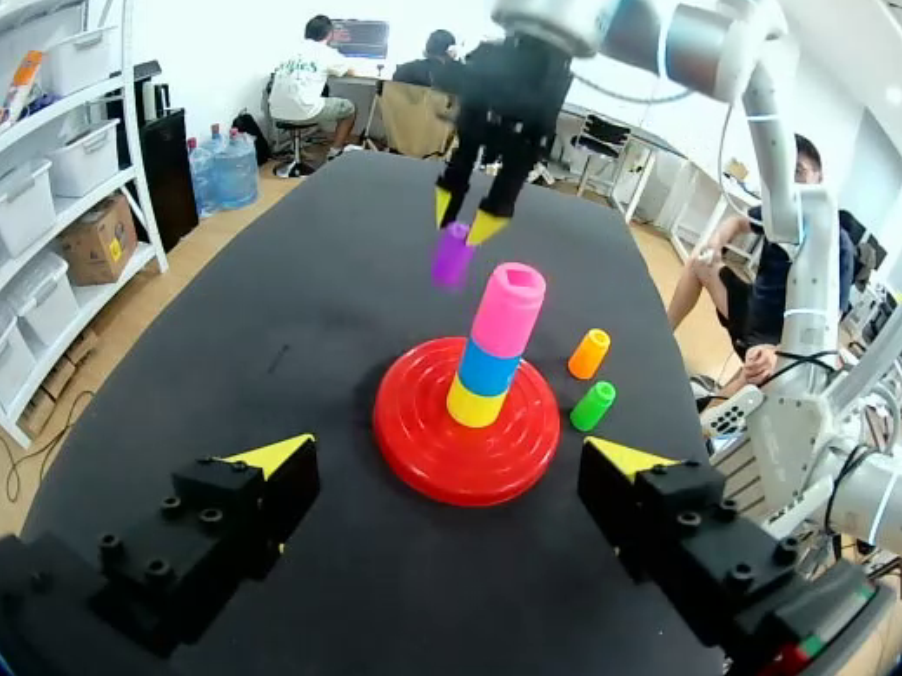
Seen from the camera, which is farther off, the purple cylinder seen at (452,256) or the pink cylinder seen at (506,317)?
The purple cylinder
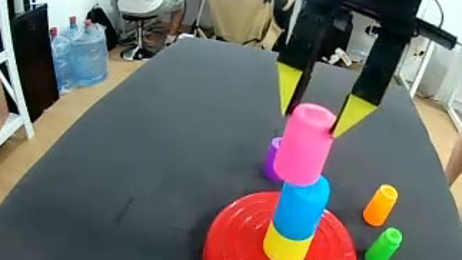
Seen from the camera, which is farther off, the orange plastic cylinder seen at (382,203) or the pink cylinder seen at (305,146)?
The orange plastic cylinder
